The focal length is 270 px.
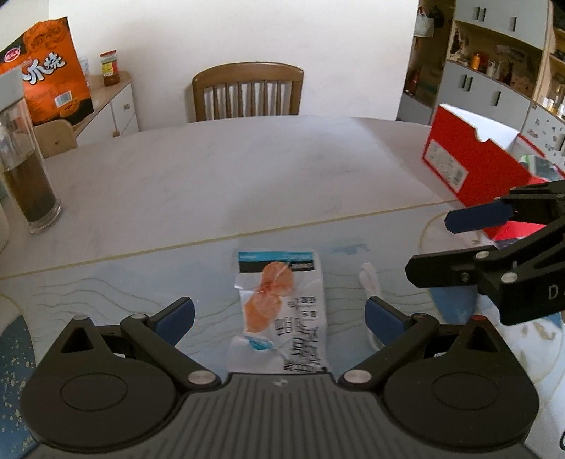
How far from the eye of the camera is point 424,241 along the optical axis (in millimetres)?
270

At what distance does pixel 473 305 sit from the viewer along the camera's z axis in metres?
0.20

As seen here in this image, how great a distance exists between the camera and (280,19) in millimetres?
835

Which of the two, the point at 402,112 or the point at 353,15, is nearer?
the point at 353,15

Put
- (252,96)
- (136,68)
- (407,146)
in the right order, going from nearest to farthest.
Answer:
(407,146)
(136,68)
(252,96)

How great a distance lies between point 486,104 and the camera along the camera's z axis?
1.60 metres

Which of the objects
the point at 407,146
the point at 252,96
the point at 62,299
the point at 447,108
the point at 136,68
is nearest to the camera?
the point at 62,299

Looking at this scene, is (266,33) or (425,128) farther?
(266,33)

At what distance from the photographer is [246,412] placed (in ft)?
0.15

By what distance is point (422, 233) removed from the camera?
0.28 m

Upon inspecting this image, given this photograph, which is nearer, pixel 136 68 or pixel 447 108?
pixel 447 108

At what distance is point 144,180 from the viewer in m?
0.32

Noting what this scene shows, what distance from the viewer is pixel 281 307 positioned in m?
0.18

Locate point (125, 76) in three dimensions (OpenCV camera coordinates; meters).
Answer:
(-0.618, -0.610, 0.787)

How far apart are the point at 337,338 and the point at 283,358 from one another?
0.165 feet

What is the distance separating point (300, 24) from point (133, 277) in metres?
1.14

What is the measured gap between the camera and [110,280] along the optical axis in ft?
0.66

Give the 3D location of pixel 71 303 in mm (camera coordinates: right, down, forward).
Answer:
(-191, 66, 176)

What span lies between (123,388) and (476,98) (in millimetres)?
2700

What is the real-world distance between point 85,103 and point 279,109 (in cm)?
82.0

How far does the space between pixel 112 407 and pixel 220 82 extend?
1044mm

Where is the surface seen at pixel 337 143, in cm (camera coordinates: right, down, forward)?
(9.3, -14.5, 42.6)

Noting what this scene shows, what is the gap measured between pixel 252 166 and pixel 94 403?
0.34 metres
